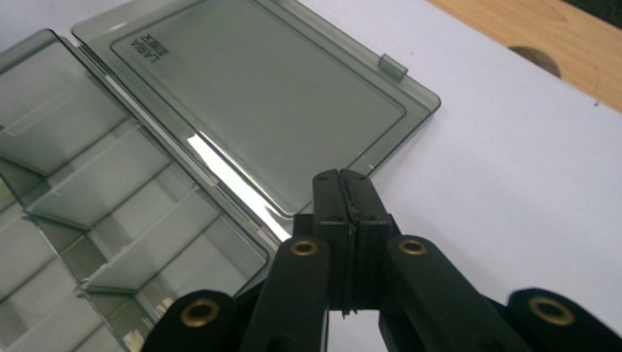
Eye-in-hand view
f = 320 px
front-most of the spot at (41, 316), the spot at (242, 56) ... the spot at (41, 316)
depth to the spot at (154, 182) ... 19.3 cm
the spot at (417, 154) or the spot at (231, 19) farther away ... the spot at (231, 19)
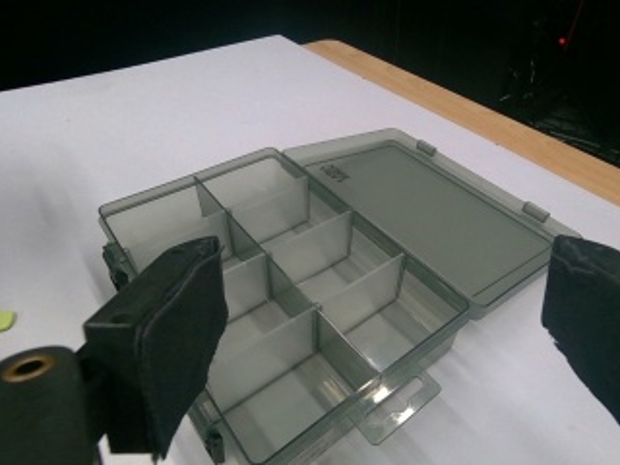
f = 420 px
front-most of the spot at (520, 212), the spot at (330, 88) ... the spot at (520, 212)
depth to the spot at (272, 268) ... 24.2 cm
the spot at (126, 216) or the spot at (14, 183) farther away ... the spot at (14, 183)
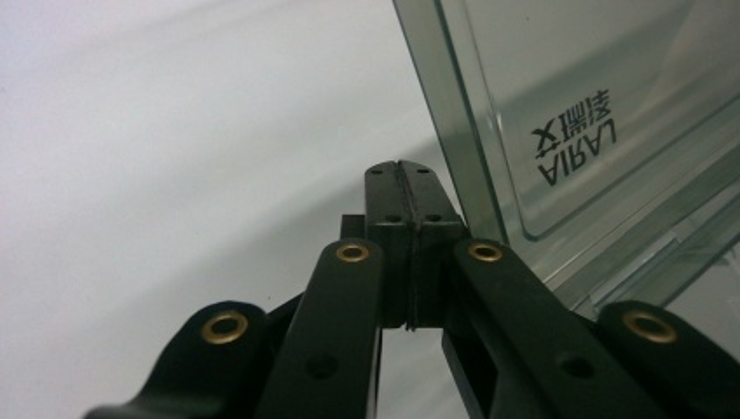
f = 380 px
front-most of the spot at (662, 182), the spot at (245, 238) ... the spot at (245, 238)
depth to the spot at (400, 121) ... 16.3 cm
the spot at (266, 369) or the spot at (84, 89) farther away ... the spot at (84, 89)
